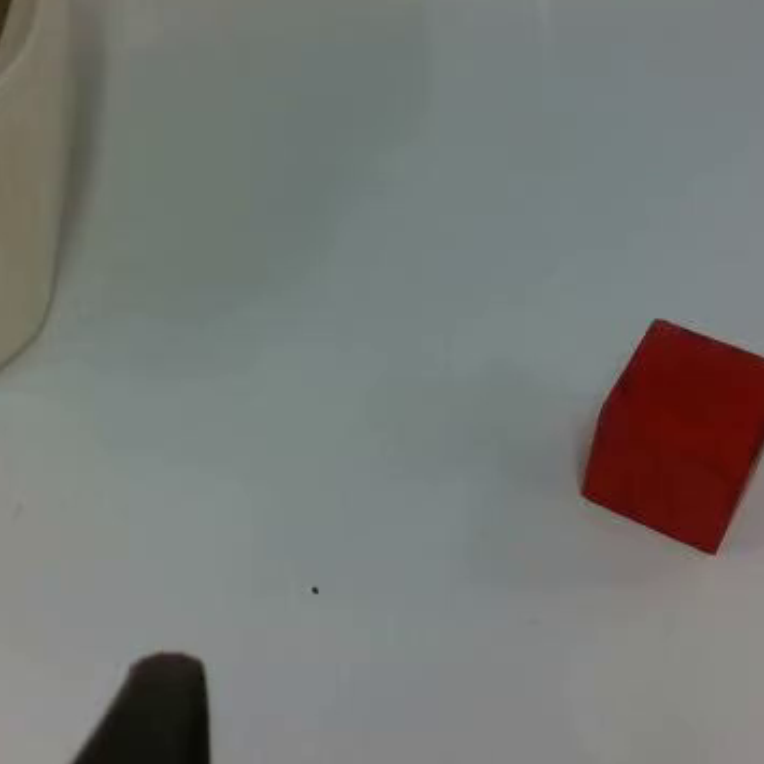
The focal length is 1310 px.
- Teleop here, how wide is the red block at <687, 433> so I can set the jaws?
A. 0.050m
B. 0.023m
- A
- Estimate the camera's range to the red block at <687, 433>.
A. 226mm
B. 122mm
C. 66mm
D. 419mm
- D
